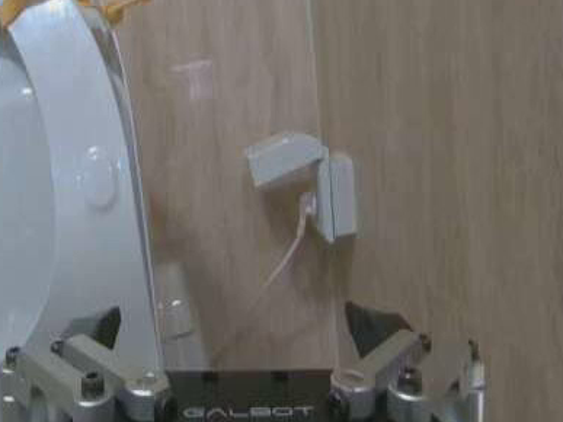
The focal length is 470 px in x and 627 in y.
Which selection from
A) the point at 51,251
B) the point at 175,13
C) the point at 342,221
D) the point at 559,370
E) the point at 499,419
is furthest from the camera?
the point at 175,13

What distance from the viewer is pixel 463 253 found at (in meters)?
0.470

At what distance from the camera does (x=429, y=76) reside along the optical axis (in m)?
0.496

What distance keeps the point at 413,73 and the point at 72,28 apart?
1.219 ft

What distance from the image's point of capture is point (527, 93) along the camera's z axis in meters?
0.368

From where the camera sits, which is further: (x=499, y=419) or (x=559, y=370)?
(x=499, y=419)

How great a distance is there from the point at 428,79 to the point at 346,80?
23.4 centimetres

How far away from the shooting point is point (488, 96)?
1.351 feet

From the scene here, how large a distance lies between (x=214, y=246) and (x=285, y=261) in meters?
0.150

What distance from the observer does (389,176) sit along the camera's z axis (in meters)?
0.614

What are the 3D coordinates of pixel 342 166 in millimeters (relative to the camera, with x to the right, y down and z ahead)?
(90, -52, 732)

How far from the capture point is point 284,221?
88.6cm

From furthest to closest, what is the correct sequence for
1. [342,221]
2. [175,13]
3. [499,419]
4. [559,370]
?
1. [175,13]
2. [342,221]
3. [499,419]
4. [559,370]

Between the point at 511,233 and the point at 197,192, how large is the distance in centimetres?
56.9

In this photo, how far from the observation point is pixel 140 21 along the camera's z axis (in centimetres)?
80.2

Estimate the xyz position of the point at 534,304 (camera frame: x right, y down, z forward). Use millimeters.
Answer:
(188, 52, 385)

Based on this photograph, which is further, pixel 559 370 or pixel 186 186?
pixel 186 186

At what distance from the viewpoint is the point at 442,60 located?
470mm

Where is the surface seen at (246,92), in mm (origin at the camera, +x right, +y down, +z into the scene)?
(-64, -163, 855)

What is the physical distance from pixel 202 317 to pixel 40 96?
0.484 meters

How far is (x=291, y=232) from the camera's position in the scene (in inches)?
34.94

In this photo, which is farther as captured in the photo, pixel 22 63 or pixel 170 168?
pixel 170 168

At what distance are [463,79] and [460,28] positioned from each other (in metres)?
0.034
